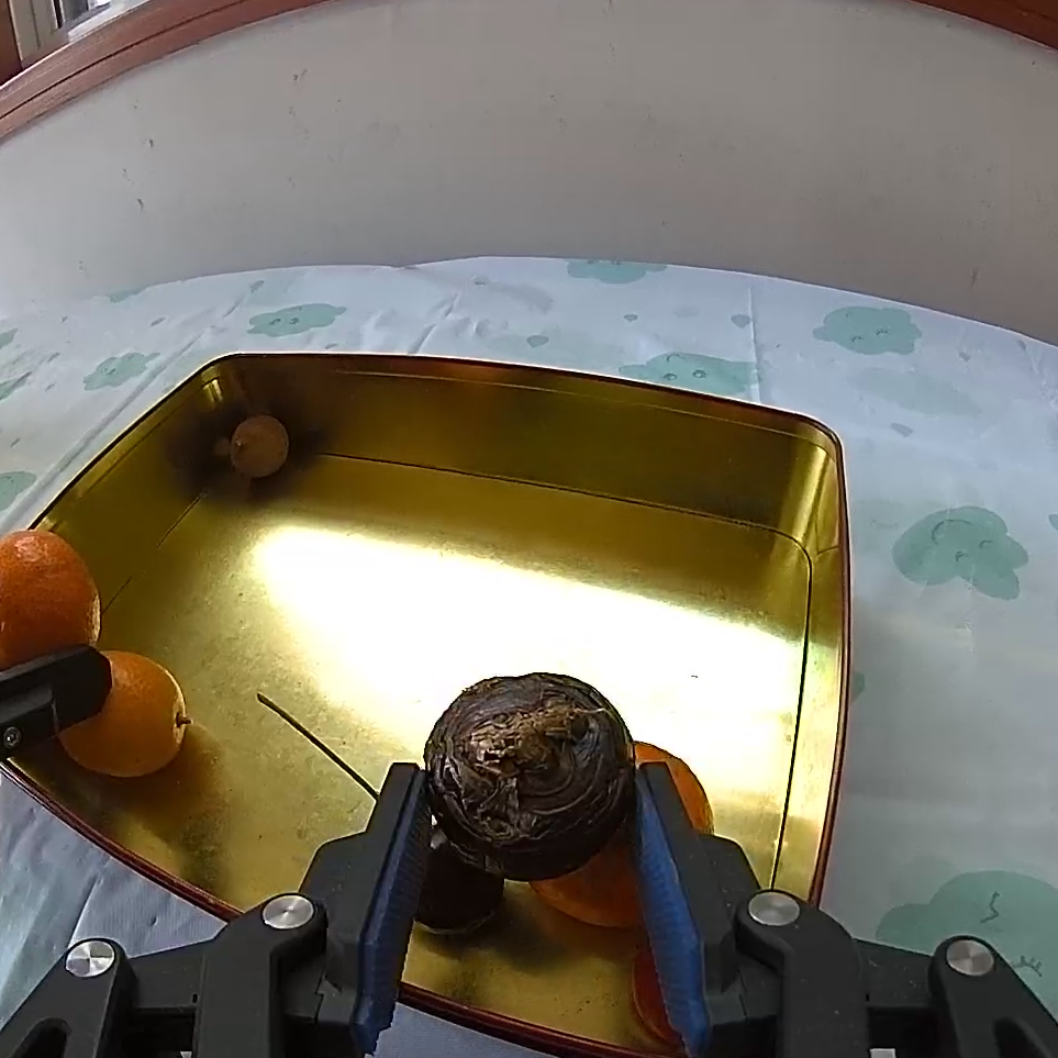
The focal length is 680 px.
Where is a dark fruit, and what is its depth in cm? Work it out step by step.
Location: (533, 755)
Endpoints: (428, 788), (633, 765)
Size in the image = √((633 − 428)² + (788 − 765)²) = 206 px
Physical size ≈ 3.5 cm
Distance = focal length × physical size ÷ size in the image = 680 × 3.5 ÷ 206 = 11.6 cm
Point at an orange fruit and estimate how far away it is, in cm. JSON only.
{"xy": [33, 591], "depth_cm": 13.7}
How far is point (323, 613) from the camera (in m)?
0.212
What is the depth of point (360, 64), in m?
0.409
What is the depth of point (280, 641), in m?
0.204
